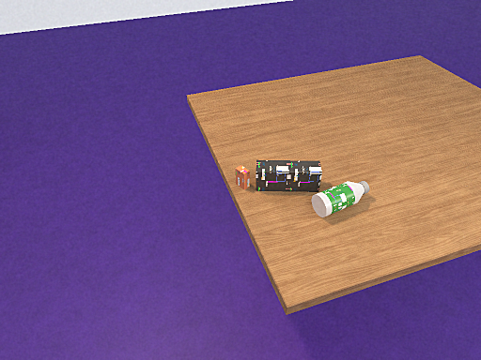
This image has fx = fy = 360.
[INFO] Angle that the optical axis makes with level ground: 41 deg
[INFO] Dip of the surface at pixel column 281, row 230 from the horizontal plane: 0 deg
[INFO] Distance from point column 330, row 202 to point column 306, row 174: 9 centimetres
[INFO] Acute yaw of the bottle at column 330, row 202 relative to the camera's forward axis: 63 deg
